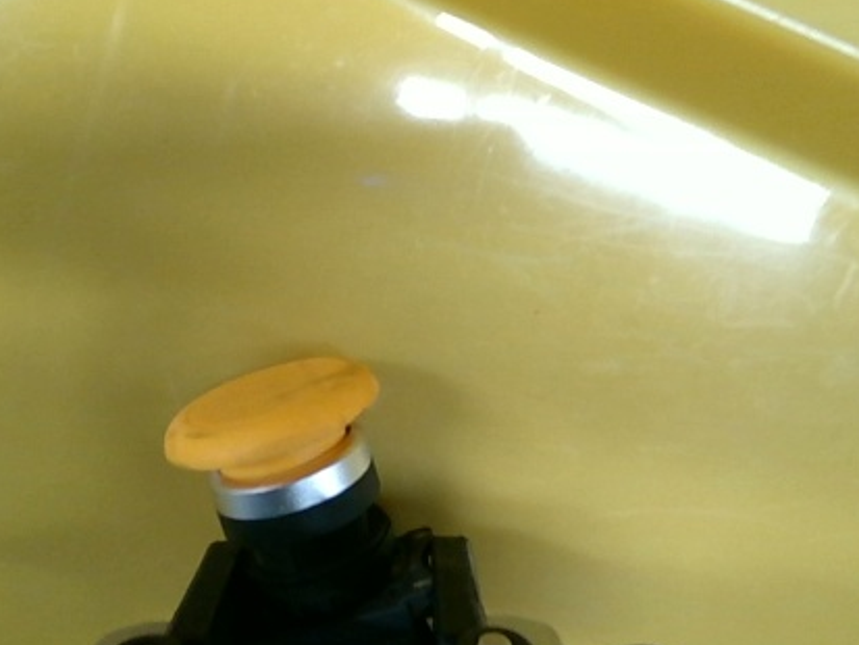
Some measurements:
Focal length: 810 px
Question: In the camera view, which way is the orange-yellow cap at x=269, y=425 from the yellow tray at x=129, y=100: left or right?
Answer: right

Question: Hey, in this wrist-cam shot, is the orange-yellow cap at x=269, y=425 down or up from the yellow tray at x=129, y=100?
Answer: down

